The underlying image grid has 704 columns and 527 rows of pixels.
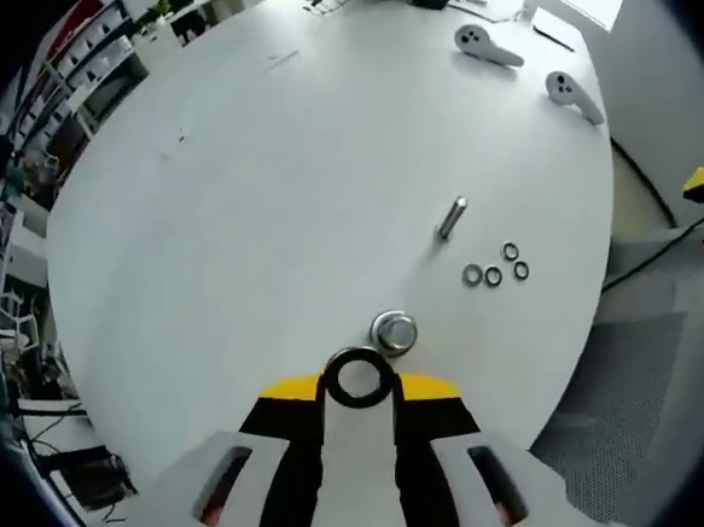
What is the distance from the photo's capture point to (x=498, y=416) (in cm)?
17.3

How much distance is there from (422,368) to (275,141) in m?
0.287

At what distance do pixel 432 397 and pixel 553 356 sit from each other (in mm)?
201

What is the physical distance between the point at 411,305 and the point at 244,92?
0.397 metres

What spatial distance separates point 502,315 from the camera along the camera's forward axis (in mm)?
198

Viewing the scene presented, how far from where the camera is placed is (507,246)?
21.3cm

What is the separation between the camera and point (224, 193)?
259mm

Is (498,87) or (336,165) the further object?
(498,87)

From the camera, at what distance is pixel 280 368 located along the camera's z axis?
204mm

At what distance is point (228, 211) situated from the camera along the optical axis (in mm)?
251

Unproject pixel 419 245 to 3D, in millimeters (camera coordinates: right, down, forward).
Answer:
(60, -16, 222)

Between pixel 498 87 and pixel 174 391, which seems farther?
pixel 498 87

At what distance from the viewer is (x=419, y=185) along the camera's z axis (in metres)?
0.238

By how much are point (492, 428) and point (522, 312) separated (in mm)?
112

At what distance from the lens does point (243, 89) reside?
0.320m

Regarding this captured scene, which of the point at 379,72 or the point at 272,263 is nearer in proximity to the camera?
the point at 272,263

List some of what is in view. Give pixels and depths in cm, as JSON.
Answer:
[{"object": "dark metal washer", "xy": [360, 376], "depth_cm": 19.6}, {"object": "white table", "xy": [254, 183], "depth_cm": 25.8}, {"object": "short threaded stud", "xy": [395, 331], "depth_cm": 19.1}]

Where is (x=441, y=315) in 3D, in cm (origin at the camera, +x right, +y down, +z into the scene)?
(7.5, 4.4, 20.4)
